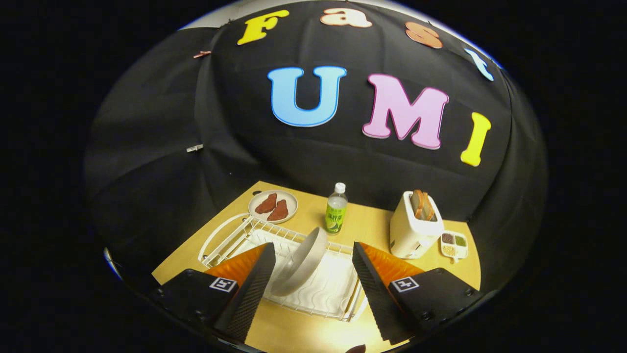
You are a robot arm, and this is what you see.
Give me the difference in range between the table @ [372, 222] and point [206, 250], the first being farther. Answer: 19.9 centimeters.
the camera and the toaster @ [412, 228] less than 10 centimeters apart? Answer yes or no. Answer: No.
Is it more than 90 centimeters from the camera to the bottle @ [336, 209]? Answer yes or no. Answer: No.
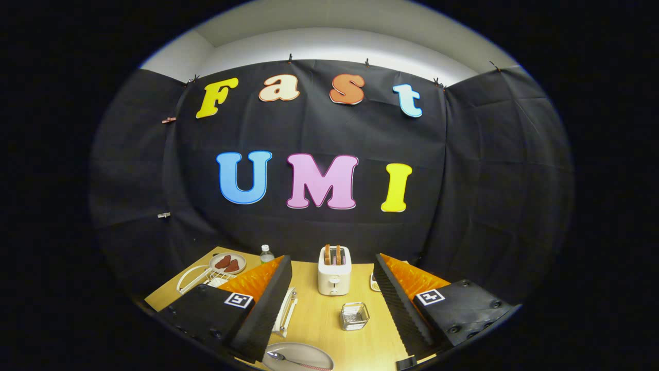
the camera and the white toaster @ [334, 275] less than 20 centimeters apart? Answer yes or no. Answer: No.
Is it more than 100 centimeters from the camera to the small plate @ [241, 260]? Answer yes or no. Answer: No.
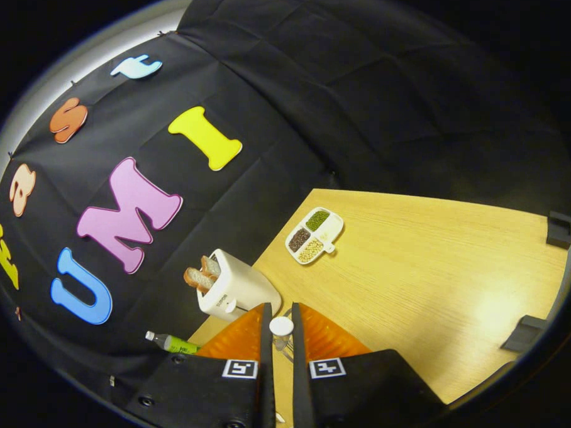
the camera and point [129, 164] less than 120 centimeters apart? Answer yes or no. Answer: Yes.
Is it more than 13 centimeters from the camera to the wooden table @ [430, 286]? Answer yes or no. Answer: Yes.
